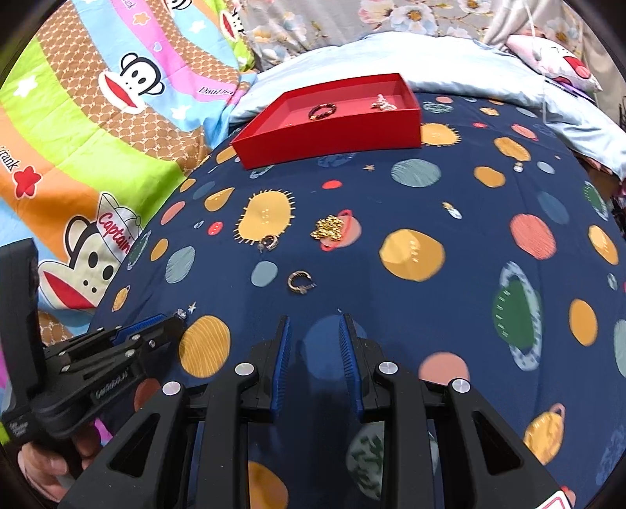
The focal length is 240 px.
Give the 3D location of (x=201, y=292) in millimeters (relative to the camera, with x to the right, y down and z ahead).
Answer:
(-105, 27, 207)

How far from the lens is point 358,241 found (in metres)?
0.189

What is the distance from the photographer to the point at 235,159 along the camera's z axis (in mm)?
364

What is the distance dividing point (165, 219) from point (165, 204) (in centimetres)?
6.0

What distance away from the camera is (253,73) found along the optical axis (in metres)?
0.696

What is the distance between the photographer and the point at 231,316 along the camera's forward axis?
7.15 inches

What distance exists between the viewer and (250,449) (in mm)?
116

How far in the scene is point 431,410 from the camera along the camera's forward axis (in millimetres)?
63

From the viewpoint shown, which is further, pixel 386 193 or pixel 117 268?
pixel 117 268

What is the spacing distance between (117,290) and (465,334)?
1.318 ft

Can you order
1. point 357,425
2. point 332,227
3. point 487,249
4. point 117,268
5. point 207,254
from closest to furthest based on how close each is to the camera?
1. point 357,425
2. point 487,249
3. point 332,227
4. point 207,254
5. point 117,268

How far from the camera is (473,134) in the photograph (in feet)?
0.772

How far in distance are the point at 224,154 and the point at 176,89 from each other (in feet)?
1.240

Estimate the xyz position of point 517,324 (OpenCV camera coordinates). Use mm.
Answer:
(130, 39, 111)

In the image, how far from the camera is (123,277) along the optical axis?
274mm

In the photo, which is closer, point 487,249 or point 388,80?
point 487,249

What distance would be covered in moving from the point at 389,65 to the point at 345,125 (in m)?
0.416

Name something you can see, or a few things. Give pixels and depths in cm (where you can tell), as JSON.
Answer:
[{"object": "hoop earring", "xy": [299, 282]}, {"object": "red box", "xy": [333, 137], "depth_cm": 25.4}, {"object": "pale blue pillow", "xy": [449, 58]}, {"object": "dark bead bracelet", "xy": [322, 111]}, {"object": "gold chain", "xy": [328, 228]}]
